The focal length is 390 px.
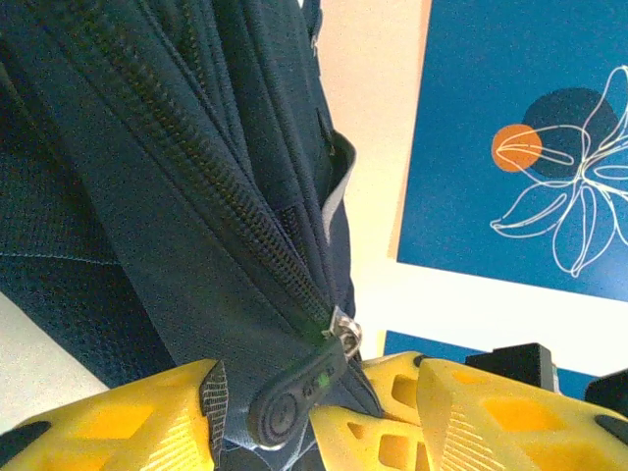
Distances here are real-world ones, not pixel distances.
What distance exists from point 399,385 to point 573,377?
1.902 ft

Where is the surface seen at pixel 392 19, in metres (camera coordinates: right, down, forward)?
(0.103, -0.283, 0.503)

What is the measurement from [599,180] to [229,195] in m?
0.559

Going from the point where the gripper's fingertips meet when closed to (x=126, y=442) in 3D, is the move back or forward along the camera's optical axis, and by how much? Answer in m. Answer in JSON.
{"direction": "back", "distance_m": 0.034}

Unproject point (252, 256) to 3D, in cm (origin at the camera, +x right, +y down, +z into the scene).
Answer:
(-1.4, 0.5, 8.6)

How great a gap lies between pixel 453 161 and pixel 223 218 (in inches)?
20.09

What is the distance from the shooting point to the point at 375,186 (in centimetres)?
58.2

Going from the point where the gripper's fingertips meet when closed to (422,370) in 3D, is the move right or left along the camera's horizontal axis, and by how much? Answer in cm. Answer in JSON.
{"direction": "right", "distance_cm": 2.3}

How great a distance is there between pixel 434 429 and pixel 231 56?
96 mm

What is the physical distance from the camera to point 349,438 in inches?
5.16

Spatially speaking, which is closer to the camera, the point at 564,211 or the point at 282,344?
the point at 282,344

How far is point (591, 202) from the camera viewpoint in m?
0.496

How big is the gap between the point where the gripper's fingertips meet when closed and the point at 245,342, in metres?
0.023

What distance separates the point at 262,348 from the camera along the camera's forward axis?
0.342 ft

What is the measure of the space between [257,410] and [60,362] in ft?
0.567

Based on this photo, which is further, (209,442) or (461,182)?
(461,182)

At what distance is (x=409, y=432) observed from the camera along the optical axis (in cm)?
13.5

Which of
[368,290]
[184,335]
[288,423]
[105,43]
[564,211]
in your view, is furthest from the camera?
[368,290]

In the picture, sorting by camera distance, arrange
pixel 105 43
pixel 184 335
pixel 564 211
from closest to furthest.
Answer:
1. pixel 105 43
2. pixel 184 335
3. pixel 564 211

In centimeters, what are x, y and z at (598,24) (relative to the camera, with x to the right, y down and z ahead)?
(32.6, -24.3, 44.0)

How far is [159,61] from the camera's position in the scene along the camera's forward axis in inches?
2.65

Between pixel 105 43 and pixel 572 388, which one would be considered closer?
pixel 105 43

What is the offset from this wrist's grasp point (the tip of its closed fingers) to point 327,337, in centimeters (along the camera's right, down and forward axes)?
(0.2, -0.9, 0.4)

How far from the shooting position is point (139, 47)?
6.5 centimetres

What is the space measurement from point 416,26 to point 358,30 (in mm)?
76

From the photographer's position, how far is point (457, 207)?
0.553 meters

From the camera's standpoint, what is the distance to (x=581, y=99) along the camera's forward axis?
46.7 centimetres
